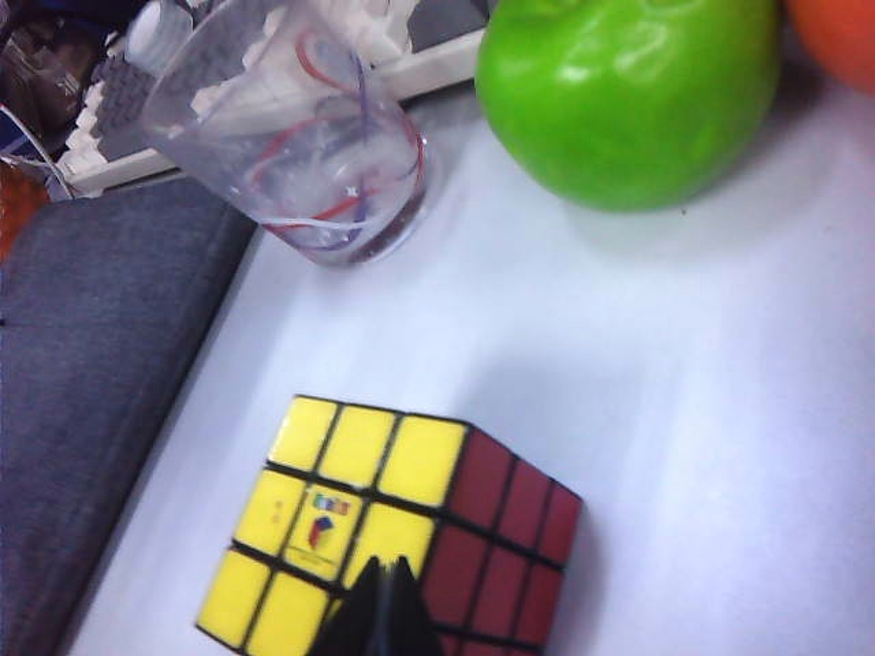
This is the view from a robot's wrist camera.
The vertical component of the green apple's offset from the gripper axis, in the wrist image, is 5 cm up.
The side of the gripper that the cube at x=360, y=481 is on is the left.
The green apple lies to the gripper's right.
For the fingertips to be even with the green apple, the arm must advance 10 cm.
